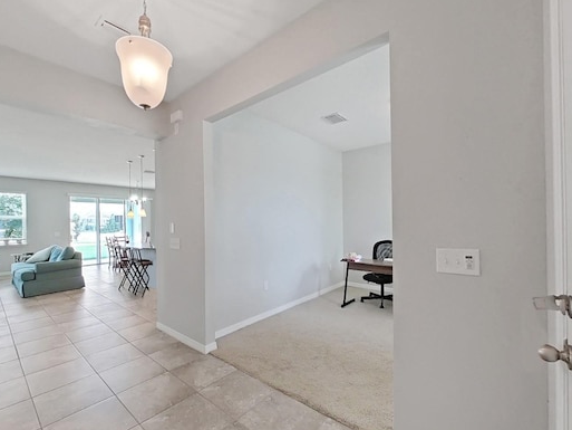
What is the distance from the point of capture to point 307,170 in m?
4.53

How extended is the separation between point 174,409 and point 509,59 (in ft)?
8.74

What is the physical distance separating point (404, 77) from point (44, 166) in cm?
761

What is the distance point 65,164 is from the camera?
5.67 meters

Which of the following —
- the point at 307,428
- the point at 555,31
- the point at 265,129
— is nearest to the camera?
the point at 555,31

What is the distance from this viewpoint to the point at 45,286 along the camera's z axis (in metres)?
4.53

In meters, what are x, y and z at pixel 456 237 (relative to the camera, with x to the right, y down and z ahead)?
(0.80, 0.11, 1.35)

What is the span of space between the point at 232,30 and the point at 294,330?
2.99 m

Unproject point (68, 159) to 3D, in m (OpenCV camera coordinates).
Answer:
(-4.60, -1.17, 5.24)

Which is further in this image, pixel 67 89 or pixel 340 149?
pixel 340 149

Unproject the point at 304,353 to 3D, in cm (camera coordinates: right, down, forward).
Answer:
(17, 135, 259)

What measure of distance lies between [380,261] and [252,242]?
1.92 meters

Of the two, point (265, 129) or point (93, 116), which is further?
point (265, 129)

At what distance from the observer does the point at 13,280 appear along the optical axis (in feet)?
16.3

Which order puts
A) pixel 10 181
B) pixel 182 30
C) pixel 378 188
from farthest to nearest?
pixel 10 181
pixel 378 188
pixel 182 30

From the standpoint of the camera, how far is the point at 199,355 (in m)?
2.48

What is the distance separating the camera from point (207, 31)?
78.5 inches

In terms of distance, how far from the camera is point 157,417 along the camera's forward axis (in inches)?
64.6

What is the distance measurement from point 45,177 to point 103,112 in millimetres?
6596

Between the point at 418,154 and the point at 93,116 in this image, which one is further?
the point at 93,116

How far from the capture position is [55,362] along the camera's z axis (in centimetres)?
225

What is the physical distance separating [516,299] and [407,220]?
537mm

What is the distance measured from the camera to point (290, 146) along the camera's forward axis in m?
4.15
